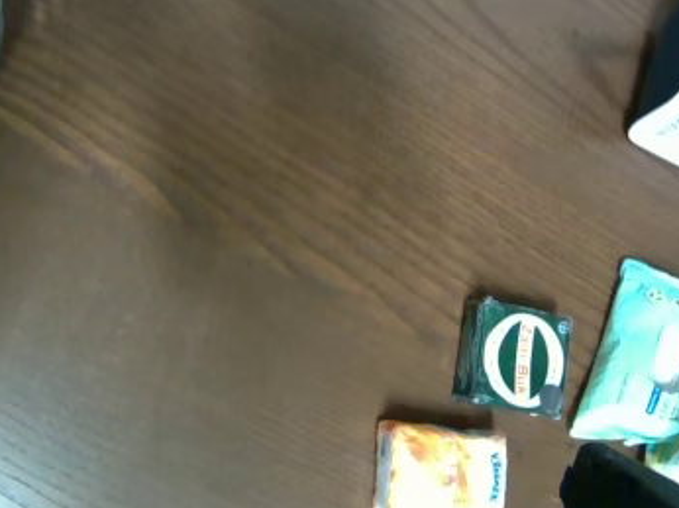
- the packet at pixel x=668, y=326 distance from fingertips: 40.1 centimeters.
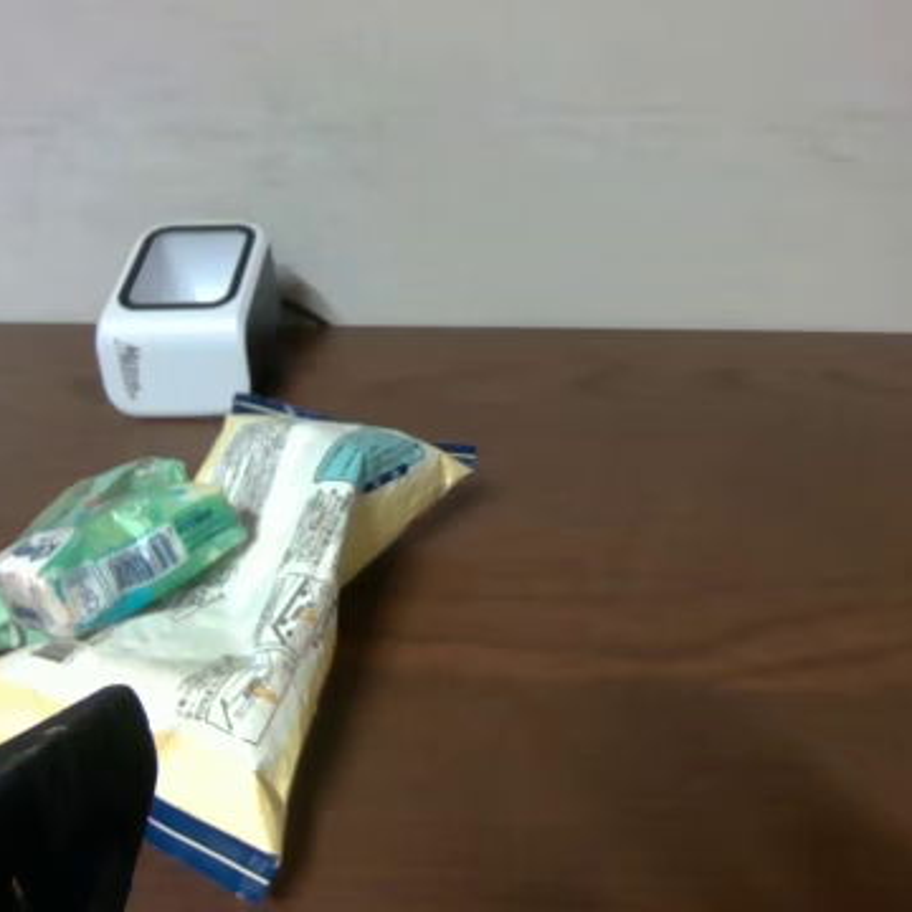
- the packet at pixel x=219, y=657 distance from fingertips: 20.9 centimeters.
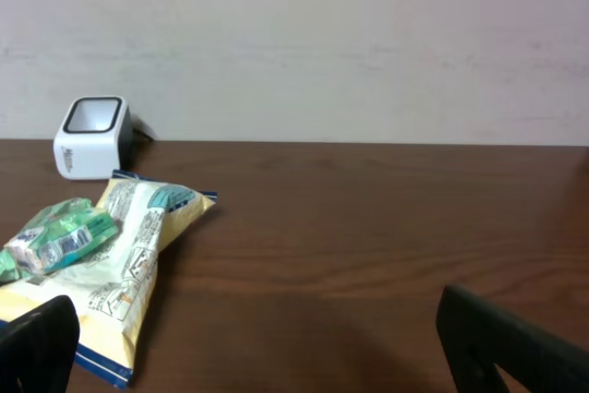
- the packet at pixel x=152, y=207 distance from fingertips: 25.0 centimeters.
